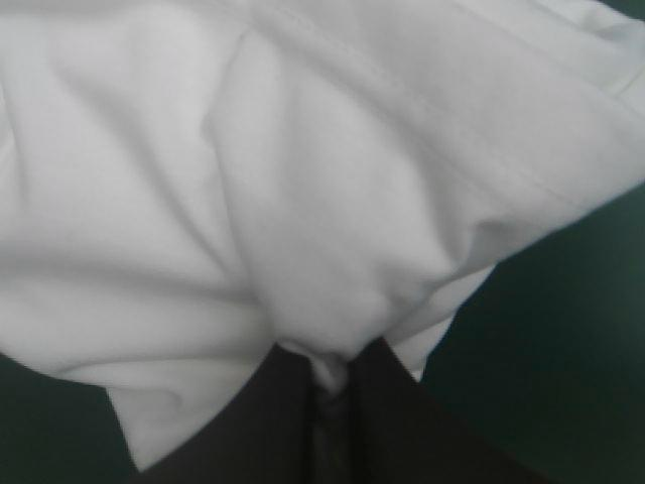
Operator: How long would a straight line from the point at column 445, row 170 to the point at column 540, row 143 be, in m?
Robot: 0.021 m
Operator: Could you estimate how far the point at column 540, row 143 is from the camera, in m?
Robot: 0.113 m
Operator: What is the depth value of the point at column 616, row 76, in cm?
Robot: 11.4 cm
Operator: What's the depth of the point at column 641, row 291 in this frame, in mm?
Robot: 113 mm
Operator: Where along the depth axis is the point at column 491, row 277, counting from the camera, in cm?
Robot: 12.7 cm
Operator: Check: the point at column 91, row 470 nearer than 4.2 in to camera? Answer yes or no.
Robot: no
